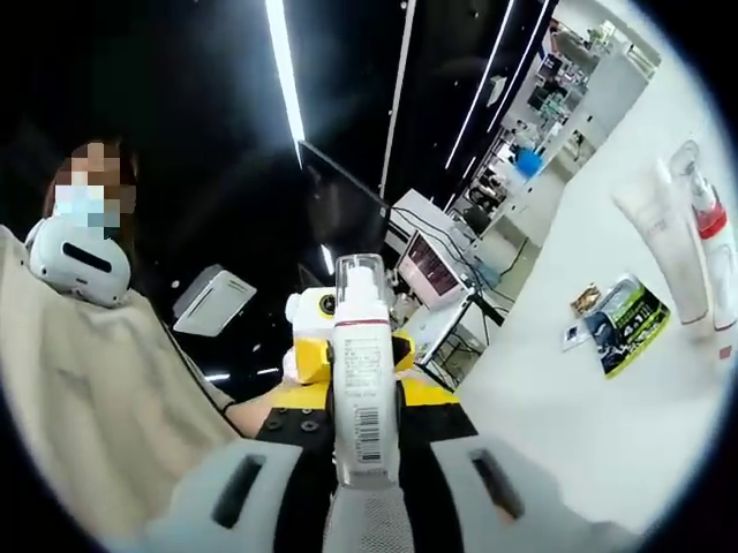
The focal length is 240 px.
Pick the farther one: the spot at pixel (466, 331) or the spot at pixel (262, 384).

the spot at pixel (262, 384)

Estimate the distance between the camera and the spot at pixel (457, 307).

approximately 2.1 feet

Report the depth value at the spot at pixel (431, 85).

approximately 8.8 feet

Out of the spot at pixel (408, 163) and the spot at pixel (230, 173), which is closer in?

the spot at pixel (230, 173)

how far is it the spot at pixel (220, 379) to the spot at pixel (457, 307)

approximately 16.6 feet

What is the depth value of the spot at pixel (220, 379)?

approximately 13.0 feet

